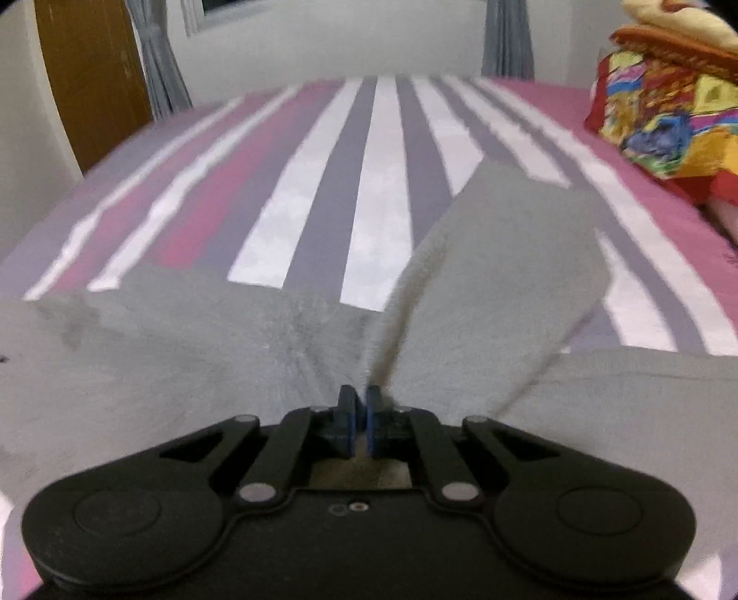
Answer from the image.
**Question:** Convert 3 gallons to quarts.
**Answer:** 12 quarts

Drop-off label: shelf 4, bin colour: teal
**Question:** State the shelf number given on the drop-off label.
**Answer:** Shelf 4

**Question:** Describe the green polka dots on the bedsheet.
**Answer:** The bedsheet has no green polka dots; it has stripes in white, pink and greyish purple.

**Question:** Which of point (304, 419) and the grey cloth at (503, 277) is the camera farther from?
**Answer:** the grey cloth at (503, 277)

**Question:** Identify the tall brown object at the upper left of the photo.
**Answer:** A wooden door

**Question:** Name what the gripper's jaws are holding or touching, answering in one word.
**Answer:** Cloth

